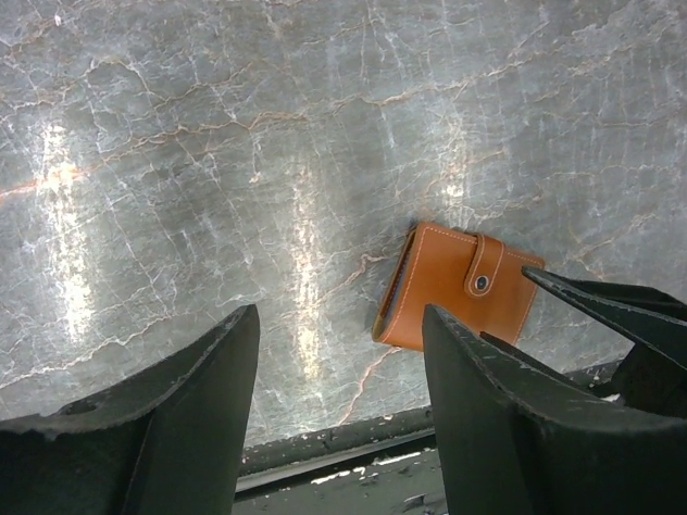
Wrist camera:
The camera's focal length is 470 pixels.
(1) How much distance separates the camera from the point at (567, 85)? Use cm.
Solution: 30.4 cm.
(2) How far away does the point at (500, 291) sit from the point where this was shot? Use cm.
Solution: 30.3 cm.
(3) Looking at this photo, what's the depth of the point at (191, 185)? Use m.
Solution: 0.235 m.
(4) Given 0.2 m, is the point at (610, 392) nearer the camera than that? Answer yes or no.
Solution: No.
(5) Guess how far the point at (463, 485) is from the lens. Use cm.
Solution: 10.0 cm.
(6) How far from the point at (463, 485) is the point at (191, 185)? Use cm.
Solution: 18.8 cm.
